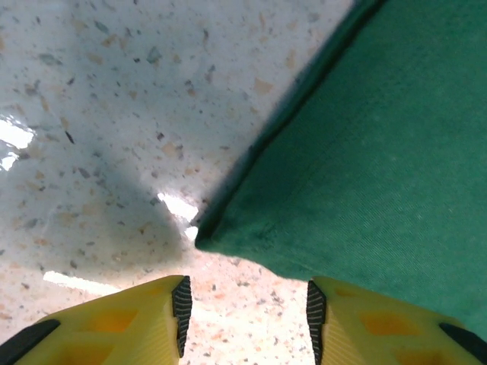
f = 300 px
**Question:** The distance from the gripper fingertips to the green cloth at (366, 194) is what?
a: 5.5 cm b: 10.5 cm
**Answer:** a

